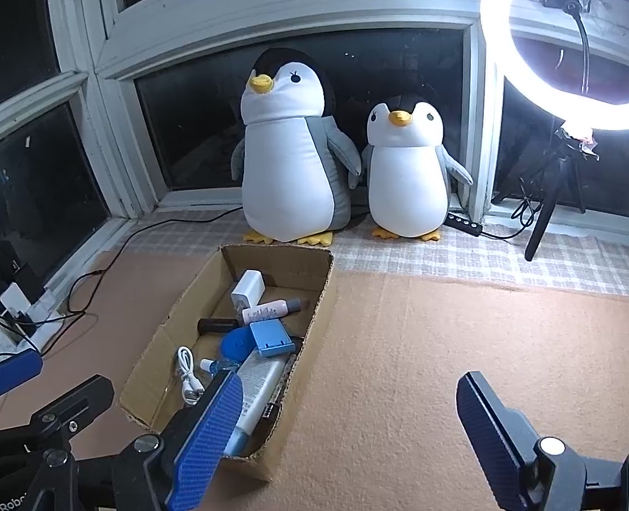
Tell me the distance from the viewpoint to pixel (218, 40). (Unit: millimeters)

467

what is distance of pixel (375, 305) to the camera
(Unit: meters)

0.416

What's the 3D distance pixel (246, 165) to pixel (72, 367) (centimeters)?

41.4

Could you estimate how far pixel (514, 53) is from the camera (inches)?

11.8

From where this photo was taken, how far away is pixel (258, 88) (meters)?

0.424

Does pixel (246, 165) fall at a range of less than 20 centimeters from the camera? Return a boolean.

false

